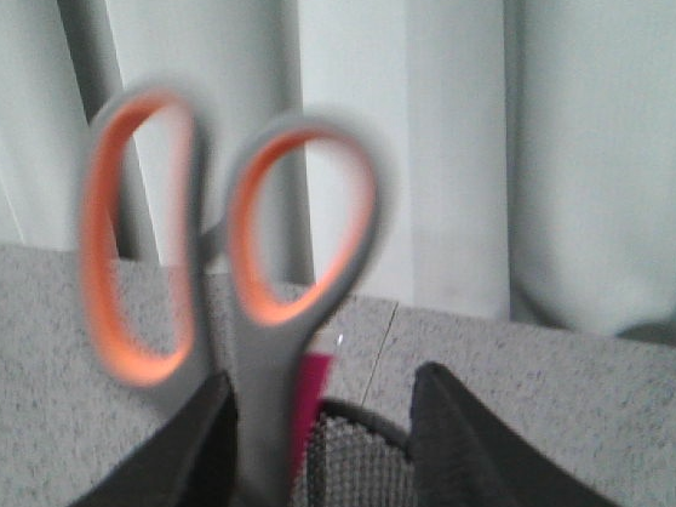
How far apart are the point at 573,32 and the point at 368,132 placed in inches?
4.75

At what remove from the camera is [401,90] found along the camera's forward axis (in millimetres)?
320

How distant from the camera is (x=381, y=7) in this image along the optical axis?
30.5 cm

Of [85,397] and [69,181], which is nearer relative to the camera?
[85,397]

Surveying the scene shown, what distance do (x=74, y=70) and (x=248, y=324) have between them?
357mm

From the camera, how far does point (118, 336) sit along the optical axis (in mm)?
148

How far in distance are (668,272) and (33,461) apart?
1.175 ft

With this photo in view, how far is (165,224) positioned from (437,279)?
196 mm

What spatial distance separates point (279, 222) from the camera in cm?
41.8

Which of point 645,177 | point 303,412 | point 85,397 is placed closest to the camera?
point 303,412

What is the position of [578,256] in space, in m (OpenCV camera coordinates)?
(0.152, 0.002, 0.381)

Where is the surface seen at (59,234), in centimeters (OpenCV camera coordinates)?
(-21.0, -1.4, 44.7)

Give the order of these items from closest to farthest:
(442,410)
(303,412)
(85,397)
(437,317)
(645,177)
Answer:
(442,410)
(303,412)
(85,397)
(645,177)
(437,317)

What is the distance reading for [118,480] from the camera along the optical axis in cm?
7.6

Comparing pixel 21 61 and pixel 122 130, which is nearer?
pixel 122 130

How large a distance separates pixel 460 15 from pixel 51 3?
0.258 m

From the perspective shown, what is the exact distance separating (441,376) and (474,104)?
252mm

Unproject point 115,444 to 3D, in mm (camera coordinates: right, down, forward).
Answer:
(-106, 91, 284)

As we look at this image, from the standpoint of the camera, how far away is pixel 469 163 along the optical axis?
13.49 inches

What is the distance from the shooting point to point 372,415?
0.551 feet

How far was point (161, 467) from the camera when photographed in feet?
0.258

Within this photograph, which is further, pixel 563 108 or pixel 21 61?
pixel 21 61

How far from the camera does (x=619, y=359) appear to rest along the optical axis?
34.0 centimetres
